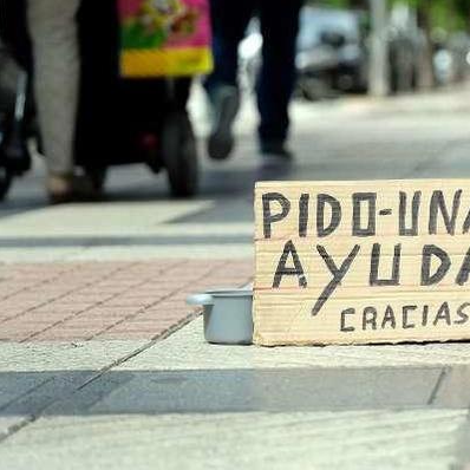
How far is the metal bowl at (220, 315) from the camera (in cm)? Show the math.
Edge pixels: (187, 300), (253, 300)
True size: about 14.7 cm
Apparent size = 253 - 187 = 66 px
Focal length: about 1910 px
Distance from the camera = focal length * true size / apparent size = 1910 * 14.7 / 66 = 425.4 cm
